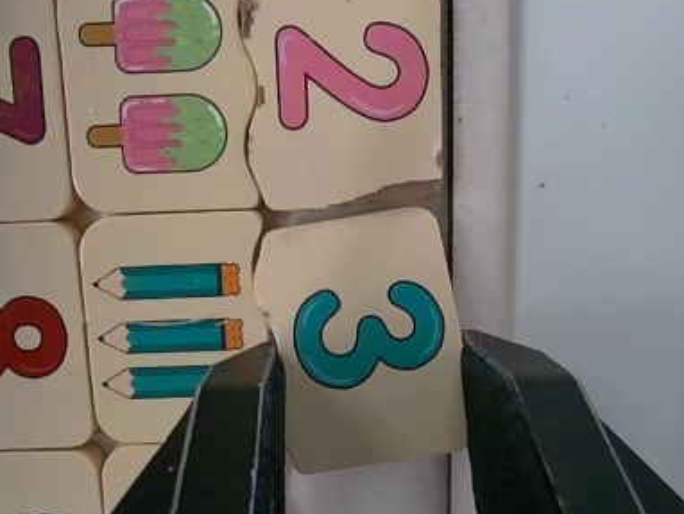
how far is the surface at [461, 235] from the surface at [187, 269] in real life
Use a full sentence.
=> Going straight from the surface at [187, 269] to the surface at [461, 235] covers 0.043 meters.
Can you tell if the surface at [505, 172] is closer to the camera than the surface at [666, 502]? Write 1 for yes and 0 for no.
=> 0
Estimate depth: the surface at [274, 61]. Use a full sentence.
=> The distance from the camera to the surface at [274, 61] is 0.104 meters.
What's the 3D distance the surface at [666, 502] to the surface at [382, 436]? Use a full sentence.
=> The direct distance between the surface at [666, 502] and the surface at [382, 436] works out to 0.041 meters.
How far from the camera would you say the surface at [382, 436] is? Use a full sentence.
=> From where the picture was taken, the surface at [382, 436] is about 0.098 meters away.
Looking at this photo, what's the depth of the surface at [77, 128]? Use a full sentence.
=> From where the picture was taken, the surface at [77, 128] is about 0.105 meters away.
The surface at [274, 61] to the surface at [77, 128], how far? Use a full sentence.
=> A string stretched from the surface at [274, 61] to the surface at [77, 128] would measure 0.031 meters.
